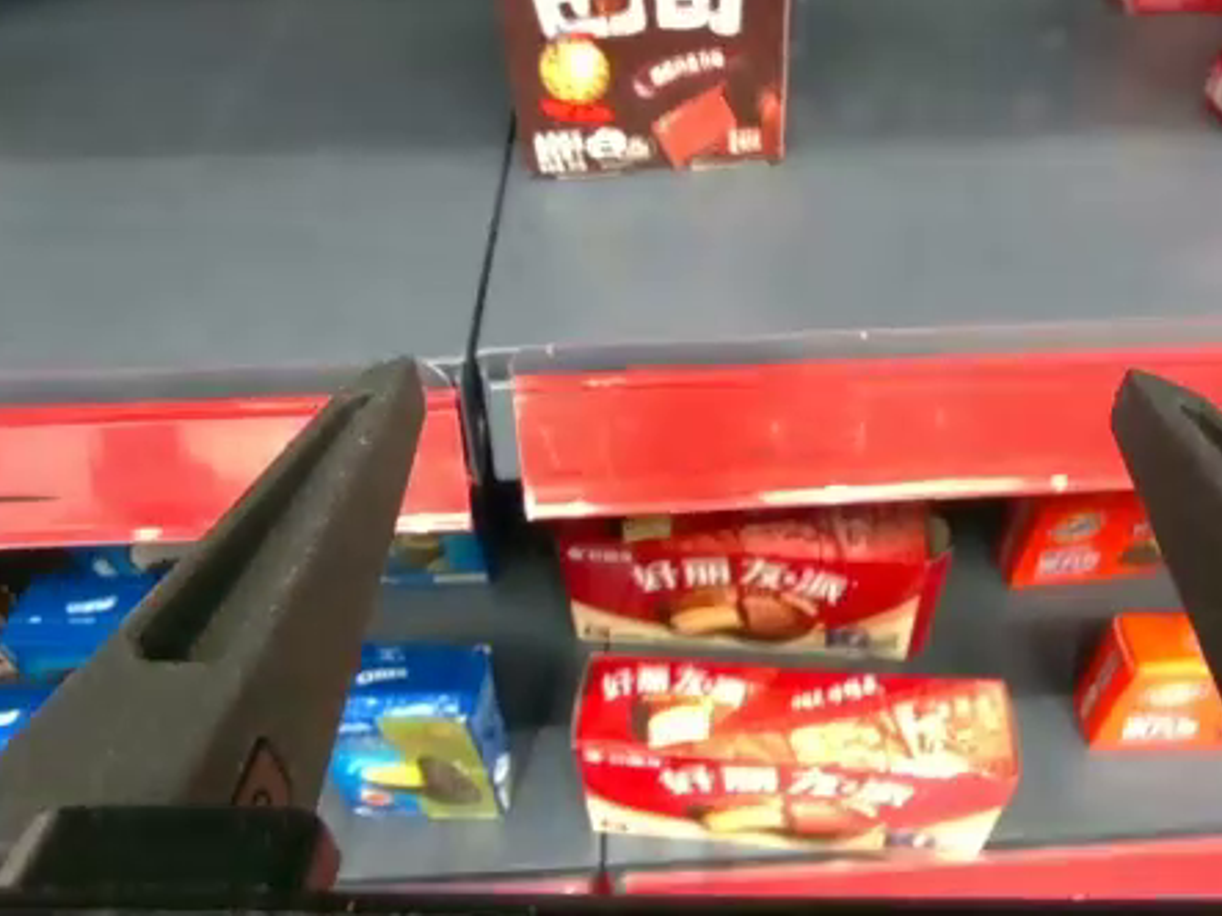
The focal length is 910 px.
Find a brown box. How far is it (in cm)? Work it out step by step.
Pixel: (644, 4)
Edges: (508, 49), (784, 49)
Size in pixels = 784 - 508 = 276 px
Actual size ~ 9.4 cm
Depth = focal length * actual size / size in pixels = 910 * 9.4 / 276 = 31.0 cm
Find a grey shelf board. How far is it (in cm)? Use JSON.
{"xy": [1019, 638], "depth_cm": 63.9}
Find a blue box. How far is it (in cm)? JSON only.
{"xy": [423, 754], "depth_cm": 51.4}
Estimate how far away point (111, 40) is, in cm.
40.5
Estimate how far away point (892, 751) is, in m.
0.483
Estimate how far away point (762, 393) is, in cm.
26.2
